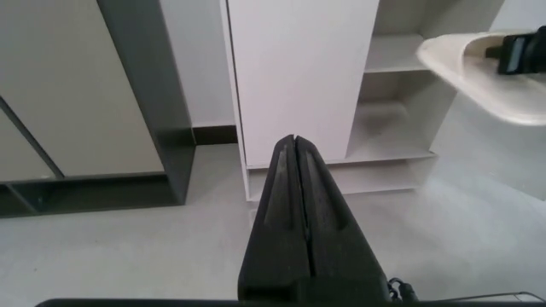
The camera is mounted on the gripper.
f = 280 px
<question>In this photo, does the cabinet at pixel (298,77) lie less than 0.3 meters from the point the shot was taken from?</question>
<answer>no</answer>
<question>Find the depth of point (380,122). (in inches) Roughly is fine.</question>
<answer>30</answer>
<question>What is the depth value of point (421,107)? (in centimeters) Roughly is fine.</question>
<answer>70</answer>
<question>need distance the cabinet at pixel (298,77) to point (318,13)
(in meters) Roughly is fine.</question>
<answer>0.11</answer>
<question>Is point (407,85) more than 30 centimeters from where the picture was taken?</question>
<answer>yes</answer>
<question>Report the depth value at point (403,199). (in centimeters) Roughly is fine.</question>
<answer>74</answer>
